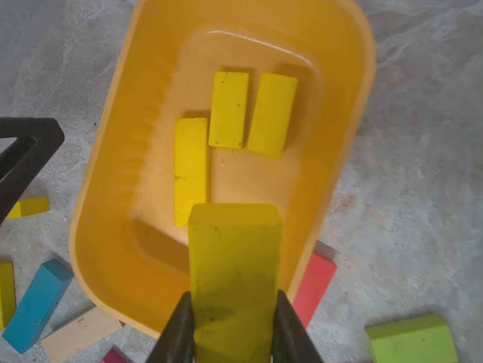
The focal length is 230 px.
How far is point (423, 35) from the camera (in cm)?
19.6
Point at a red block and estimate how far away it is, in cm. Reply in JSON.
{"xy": [321, 268], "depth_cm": 19.7}
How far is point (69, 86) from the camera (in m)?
0.243
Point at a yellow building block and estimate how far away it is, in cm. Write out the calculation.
Location: (231, 82)
Edge pixels: (211, 108), (245, 111)
Apparent size = √((245 − 211)² + (111 − 108)²) = 34 px
Real size ≈ 3.0 cm
Depth = focal length × real size ÷ apparent size = 230 × 3.0 ÷ 34 = 20.3 cm
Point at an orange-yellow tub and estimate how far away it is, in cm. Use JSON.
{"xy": [226, 13], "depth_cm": 19.0}
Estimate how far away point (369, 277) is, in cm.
20.4
